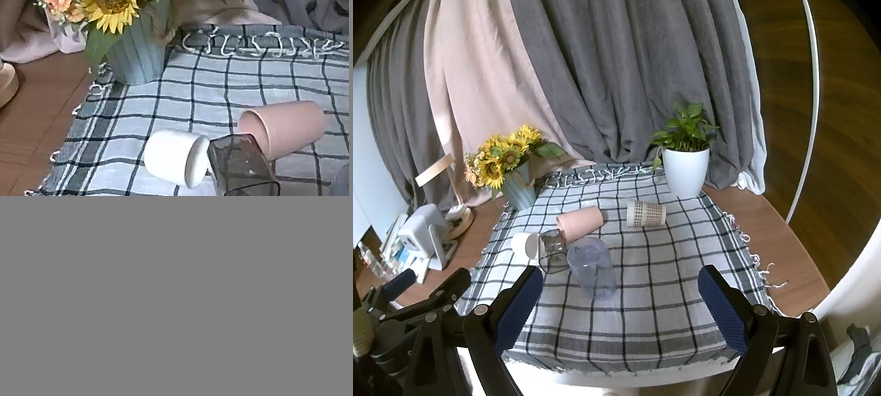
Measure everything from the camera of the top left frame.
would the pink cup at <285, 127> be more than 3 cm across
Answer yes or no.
yes
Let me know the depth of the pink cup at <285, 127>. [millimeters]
446 mm
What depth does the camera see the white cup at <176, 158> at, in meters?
0.414 m
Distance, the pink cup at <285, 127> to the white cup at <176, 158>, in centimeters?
14.1 cm
